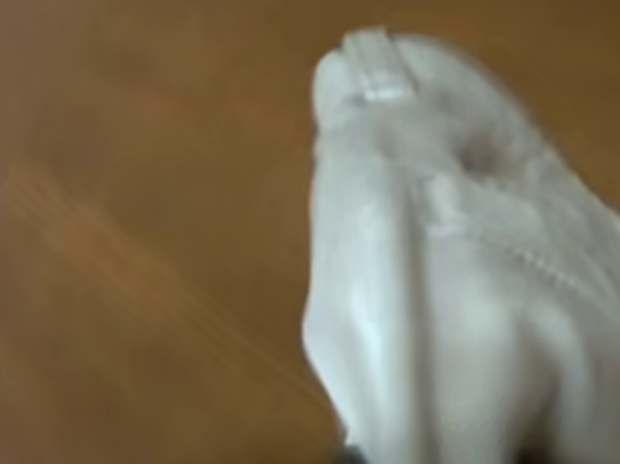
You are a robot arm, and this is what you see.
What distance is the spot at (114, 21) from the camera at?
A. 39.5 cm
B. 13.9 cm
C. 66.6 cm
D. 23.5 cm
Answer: C. 66.6 cm
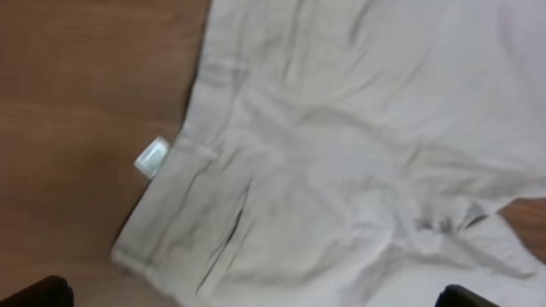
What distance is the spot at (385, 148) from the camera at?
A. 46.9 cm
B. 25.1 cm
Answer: A. 46.9 cm
